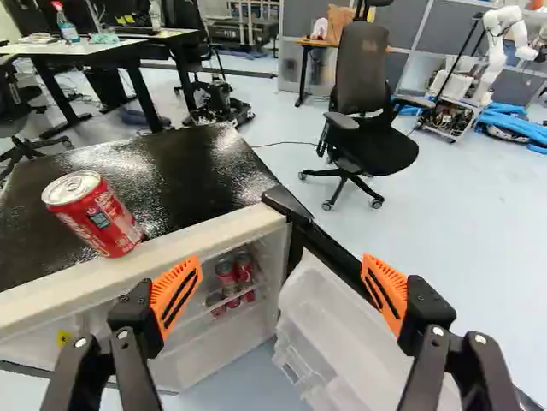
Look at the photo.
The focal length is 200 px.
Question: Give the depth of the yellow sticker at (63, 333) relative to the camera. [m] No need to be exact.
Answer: 0.33 metres.

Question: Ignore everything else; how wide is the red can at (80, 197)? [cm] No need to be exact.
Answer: 6 centimetres.

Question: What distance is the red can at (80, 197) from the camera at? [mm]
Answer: 204 millimetres.

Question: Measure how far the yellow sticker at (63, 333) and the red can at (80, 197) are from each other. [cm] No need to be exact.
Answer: 30 centimetres.

